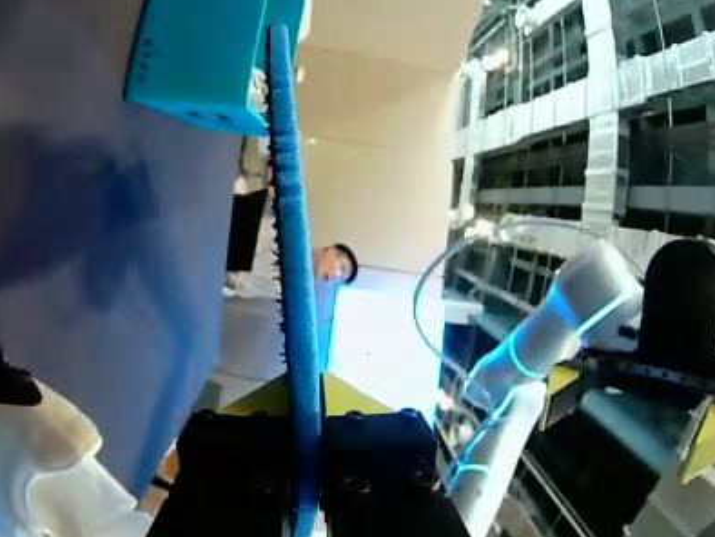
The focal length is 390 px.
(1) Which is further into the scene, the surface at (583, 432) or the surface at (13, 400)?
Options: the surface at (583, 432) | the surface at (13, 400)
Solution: the surface at (583, 432)
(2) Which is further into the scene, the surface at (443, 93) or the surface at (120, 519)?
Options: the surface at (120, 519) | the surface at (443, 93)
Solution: the surface at (443, 93)
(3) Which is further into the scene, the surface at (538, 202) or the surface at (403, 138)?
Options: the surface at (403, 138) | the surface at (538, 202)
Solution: the surface at (538, 202)
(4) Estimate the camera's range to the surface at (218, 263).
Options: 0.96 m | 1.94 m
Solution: 0.96 m
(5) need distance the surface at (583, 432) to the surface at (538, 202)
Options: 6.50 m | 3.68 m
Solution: 3.68 m
